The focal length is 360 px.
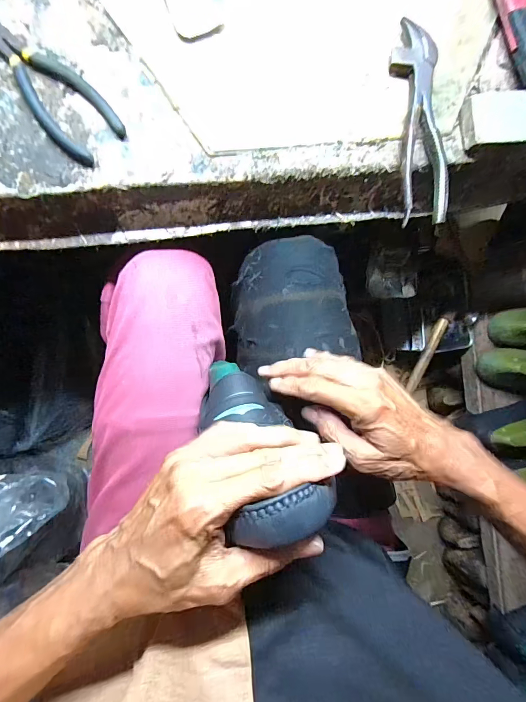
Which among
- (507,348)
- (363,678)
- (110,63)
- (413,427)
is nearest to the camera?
(363,678)

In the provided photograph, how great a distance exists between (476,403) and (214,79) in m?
0.758

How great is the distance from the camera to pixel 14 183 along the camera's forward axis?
31.8cm

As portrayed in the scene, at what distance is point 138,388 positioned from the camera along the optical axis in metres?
0.371

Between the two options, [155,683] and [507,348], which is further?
[507,348]

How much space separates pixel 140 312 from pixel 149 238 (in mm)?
80

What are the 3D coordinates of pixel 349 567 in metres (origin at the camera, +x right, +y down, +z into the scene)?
(0.077, 0.194, 0.323)

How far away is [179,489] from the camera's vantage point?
0.728ft

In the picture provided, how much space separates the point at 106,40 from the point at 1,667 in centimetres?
49.2

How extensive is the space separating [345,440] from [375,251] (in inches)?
20.39

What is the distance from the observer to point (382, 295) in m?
0.735

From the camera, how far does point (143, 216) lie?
380 mm

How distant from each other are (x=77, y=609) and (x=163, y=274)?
295 mm

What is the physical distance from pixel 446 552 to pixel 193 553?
999 millimetres

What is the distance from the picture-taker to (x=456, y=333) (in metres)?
0.753

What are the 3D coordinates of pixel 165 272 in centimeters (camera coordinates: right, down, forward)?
(-10.6, -8.5, 39.0)

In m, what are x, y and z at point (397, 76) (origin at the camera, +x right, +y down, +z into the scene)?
(0.132, -0.269, 0.353)

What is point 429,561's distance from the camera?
977 millimetres

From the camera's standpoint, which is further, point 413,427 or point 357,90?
point 357,90

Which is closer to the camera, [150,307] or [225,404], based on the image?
[225,404]

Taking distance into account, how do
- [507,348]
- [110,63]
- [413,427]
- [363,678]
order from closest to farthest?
[363,678]
[413,427]
[110,63]
[507,348]

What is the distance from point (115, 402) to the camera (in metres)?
0.376

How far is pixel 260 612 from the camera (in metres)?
0.278
